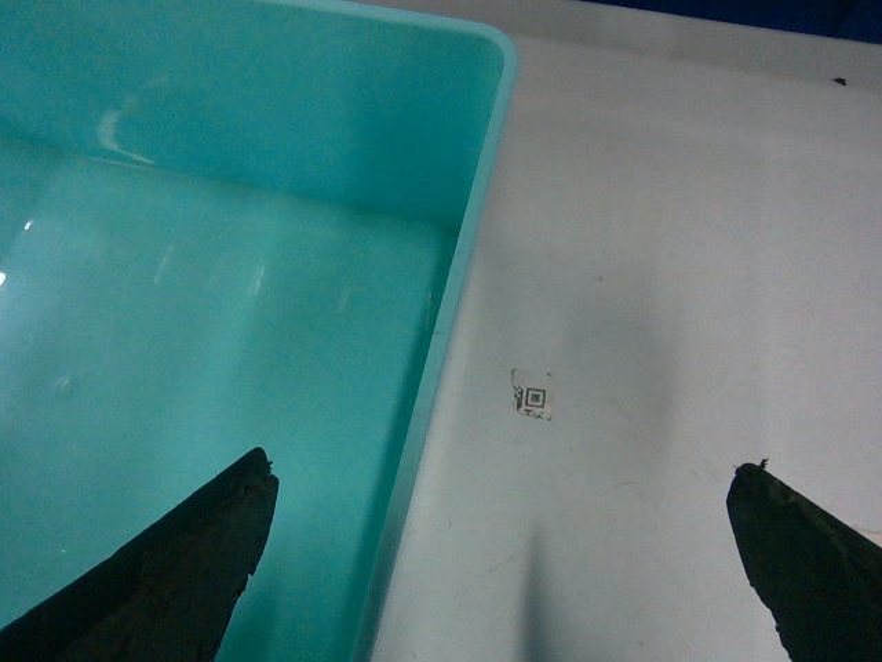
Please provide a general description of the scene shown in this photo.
The photo looks down on a pale, slightly marked surface with a teal, smooth-walled container on the left. A small, worn sticker with a square printed pattern lies on the surface to the right of the container. Two dark gripper fingers with rough tips extend into view from the lower corners.
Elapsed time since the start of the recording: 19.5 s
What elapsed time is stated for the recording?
19.5 s
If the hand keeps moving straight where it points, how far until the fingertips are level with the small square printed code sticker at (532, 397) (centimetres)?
10.5
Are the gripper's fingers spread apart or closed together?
The gripper's fingers are spread apart.
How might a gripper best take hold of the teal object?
Grip it by its rim.
